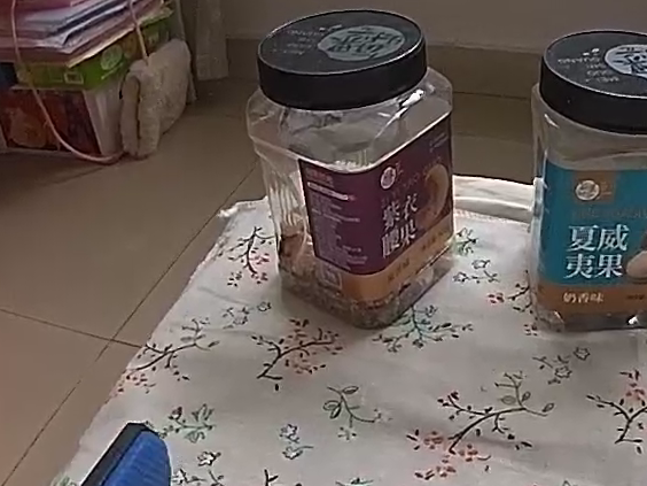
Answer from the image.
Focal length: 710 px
Between the purple-label jar at 360,185 and the teal-label jar at 624,197, which has the smaller pixel column number, counting from the image's left edge: the purple-label jar at 360,185 or the teal-label jar at 624,197? the purple-label jar
Counting pixel columns from the left edge, does the teal-label jar at 624,197 sit in a lower-numbered column than the purple-label jar at 360,185? no
